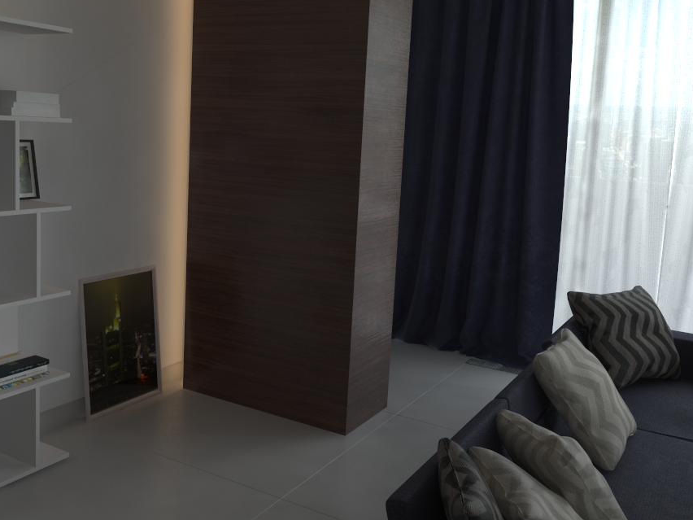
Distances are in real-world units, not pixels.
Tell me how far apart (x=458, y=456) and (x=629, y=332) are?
6.43ft

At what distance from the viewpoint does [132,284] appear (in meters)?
3.75

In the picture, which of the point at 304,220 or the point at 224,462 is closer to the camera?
the point at 224,462

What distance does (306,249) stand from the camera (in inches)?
139

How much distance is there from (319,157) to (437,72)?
1.76m

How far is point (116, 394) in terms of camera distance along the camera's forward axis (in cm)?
370

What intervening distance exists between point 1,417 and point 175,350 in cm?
115

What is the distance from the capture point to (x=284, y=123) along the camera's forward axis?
3489 mm

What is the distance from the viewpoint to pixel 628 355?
3428 mm

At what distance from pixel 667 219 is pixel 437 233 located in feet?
4.76

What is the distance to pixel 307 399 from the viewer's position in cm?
363

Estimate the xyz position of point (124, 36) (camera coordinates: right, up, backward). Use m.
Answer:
(-1.09, 1.10, -3.46)

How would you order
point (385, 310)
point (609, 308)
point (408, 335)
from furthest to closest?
point (408, 335) → point (385, 310) → point (609, 308)

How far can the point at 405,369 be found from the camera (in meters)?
4.57

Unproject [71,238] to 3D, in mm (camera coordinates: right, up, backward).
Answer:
(-1293, 101, -3379)

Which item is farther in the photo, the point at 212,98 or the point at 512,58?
the point at 512,58

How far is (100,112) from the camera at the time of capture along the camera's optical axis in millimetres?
3411

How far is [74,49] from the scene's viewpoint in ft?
10.6

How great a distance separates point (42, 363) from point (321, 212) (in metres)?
1.38

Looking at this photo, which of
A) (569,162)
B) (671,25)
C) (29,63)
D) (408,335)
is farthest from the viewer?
(408,335)

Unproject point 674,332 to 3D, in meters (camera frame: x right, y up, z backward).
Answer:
(1.73, -0.38, -3.80)

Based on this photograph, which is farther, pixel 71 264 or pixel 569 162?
pixel 569 162

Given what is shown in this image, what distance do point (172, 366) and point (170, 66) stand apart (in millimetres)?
1669
